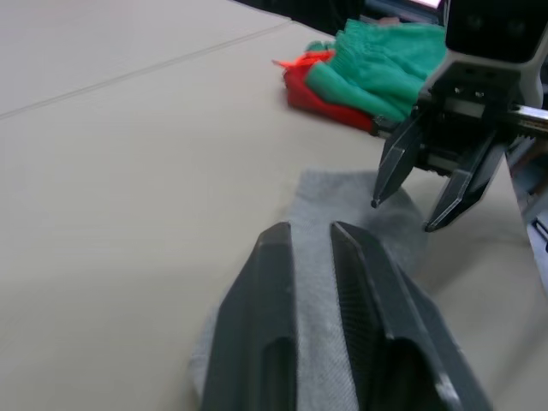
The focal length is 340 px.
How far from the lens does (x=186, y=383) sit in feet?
0.43

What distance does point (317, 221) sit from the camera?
22.3 cm

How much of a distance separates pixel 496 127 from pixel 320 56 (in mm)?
271

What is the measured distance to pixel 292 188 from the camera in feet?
0.80

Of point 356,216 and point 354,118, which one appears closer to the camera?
point 356,216

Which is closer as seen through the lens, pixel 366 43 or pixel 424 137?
pixel 424 137

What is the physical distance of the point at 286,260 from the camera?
7.1 cm

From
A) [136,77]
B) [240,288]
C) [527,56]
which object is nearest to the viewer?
[240,288]

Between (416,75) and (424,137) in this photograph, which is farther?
(416,75)

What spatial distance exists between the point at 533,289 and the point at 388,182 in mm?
162

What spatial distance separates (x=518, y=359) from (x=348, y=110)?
10.11 inches

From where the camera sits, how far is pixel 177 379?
0.13 meters

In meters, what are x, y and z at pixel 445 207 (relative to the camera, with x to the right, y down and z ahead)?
(0.076, 0.001, 0.147)

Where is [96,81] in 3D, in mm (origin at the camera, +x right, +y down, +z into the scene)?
(-157, -110, 293)

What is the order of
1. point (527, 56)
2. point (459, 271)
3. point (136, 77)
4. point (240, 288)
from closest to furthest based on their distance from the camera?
1. point (240, 288)
2. point (527, 56)
3. point (459, 271)
4. point (136, 77)

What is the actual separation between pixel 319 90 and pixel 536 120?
21.6 centimetres

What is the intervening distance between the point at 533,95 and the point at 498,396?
0.16m

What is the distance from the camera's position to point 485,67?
18.0cm

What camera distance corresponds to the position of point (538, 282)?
0.24 m

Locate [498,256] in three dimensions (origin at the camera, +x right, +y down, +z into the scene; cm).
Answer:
(17.1, 3.9, 25.2)

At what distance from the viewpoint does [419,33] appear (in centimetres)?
40.7

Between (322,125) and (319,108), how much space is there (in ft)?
0.07

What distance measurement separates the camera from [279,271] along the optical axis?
2.62 inches
